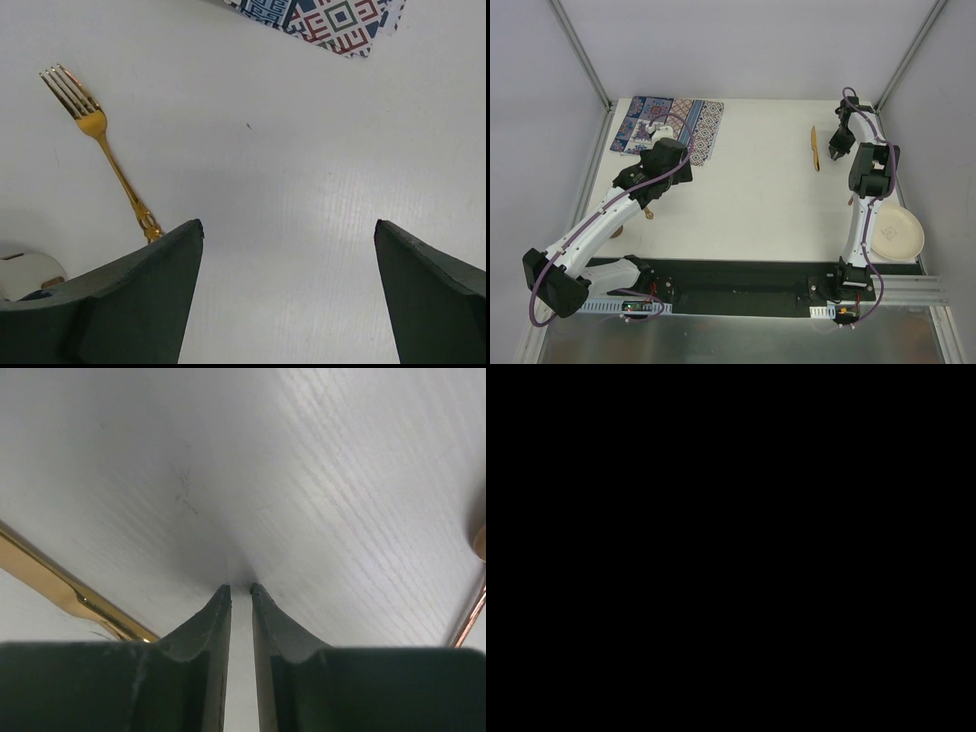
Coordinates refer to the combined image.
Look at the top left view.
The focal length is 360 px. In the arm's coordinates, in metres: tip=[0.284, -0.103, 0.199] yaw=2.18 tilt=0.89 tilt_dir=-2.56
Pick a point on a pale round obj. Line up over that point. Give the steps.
Pale round obj: pixel (23, 276)
Going straight down, the gripper lands at: (285, 206)
Error right in the image ≈ -0.220 m
Error up in the image ≈ -0.056 m
Image right, in the arm's axes = (cos(yaw), sin(yaw)) = (cos(2.18), sin(2.18)) = (-0.572, 0.820)
Image up, in the arm's axes = (-sin(yaw), cos(yaw)) = (-0.820, -0.572)
Move = error right · image right + error up · image up = -0.220 · (-0.572, 0.820) + (-0.056) · (-0.820, -0.572) = (0.172, -0.148) m
New position = tip + move = (0.284, -0.103) + (0.172, -0.148) = (0.456, -0.251) m
Distance to move = √(0.172² + (-0.148)²) = 0.227 m
Already lined up (within 0.02 m)? 0.227 ≥ 0.02, so no
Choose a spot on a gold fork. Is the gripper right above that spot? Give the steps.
Gold fork: pixel (102, 142)
Going straight down, the gripper lands at: (285, 206)
Error right in the image ≈ -0.172 m
Error up in the image ≈ 0.061 m
Image right, in the arm's axes = (cos(yaw), sin(yaw)) = (cos(2.18), sin(2.18)) = (-0.572, 0.820)
Image up, in the arm's axes = (-sin(yaw), cos(yaw)) = (-0.820, -0.572)
Move = error right · image right + error up · image up = -0.172 · (-0.572, 0.820) + 0.061 · (-0.820, -0.572) = (0.048, -0.176) m
New position = tip + move = (0.284, -0.103) + (0.048, -0.176) = (0.332, -0.279) m
Distance to move = √(0.048² + (-0.176)²) = 0.182 m
Lined up (within 0.02 m)? 0.182 ≥ 0.02, so no
